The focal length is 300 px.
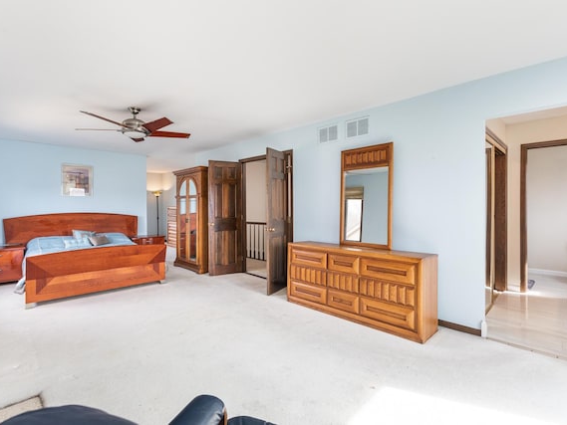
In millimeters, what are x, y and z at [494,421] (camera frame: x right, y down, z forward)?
(1266, 1258, 1833)

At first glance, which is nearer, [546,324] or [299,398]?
[299,398]

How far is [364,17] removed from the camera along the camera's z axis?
80.7 inches

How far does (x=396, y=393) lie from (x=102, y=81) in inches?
149

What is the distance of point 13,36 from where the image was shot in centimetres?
215

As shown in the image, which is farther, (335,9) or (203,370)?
(203,370)

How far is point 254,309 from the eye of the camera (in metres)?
3.82

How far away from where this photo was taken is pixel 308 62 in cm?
268

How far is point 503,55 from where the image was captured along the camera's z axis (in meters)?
2.61

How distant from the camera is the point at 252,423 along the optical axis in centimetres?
126

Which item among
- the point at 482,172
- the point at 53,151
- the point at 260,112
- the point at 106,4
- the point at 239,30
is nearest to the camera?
the point at 106,4

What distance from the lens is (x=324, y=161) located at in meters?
4.45

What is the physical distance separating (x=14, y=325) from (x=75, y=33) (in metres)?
3.10

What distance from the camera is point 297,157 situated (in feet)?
15.8

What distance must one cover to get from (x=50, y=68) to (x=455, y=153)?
407 centimetres

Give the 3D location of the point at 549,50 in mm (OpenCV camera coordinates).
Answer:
(2202, -1347, 2545)

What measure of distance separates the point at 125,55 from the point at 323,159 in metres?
2.83

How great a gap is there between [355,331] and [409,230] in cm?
134

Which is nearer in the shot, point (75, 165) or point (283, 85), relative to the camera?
point (283, 85)

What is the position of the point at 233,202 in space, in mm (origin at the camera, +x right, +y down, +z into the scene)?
(-995, -197, 5873)

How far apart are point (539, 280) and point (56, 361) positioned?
6.92 meters

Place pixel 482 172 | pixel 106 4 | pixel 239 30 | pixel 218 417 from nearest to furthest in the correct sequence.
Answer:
pixel 218 417 → pixel 106 4 → pixel 239 30 → pixel 482 172

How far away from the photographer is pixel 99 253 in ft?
13.9
